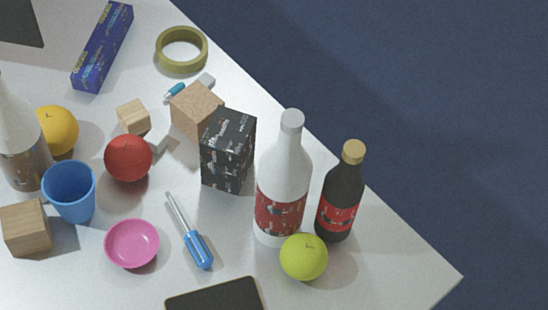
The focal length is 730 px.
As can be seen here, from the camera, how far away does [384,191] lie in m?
2.234

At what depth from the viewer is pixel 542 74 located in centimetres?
252.2

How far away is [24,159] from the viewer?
3.452ft

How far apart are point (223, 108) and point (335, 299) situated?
1.112ft

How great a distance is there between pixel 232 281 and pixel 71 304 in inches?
9.42

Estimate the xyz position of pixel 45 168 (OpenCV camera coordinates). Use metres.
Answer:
(-0.345, 0.020, 1.105)

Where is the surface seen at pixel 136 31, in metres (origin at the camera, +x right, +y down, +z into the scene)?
(-0.256, -0.229, 1.364)

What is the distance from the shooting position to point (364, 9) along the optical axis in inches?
103.65

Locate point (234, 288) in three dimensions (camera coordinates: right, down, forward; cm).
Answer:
(-5.9, 20.1, 109.8)

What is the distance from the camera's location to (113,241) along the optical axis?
44.36 inches

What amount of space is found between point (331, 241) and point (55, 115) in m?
0.481

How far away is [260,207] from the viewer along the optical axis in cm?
106.6

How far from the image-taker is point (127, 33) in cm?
136.1

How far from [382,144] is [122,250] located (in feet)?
4.413

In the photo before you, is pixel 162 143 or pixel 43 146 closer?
pixel 43 146

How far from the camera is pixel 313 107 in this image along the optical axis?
2.387 metres

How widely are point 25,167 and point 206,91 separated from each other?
0.316 metres

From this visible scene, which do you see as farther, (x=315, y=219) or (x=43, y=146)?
(x=315, y=219)

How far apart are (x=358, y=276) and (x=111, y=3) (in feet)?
2.198

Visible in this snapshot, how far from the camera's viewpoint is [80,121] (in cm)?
125.0
